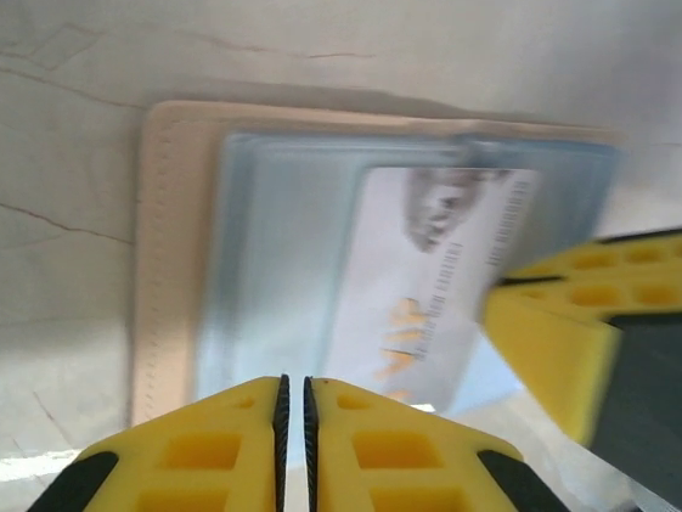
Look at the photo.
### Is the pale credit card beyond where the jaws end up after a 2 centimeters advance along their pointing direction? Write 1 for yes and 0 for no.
1

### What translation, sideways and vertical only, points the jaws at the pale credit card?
right: 3.5 centimeters, up: 1.7 centimeters

